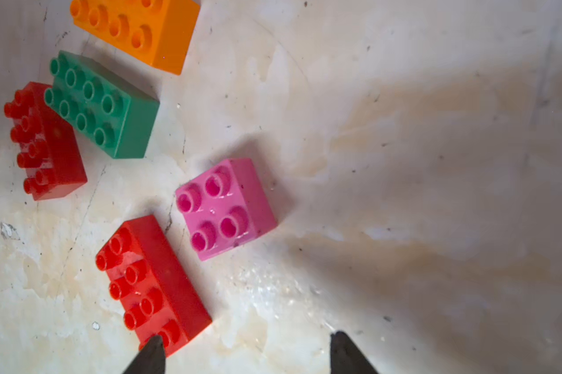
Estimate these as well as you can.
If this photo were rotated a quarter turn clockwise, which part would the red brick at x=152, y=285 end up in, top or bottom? top
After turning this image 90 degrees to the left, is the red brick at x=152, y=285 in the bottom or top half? bottom
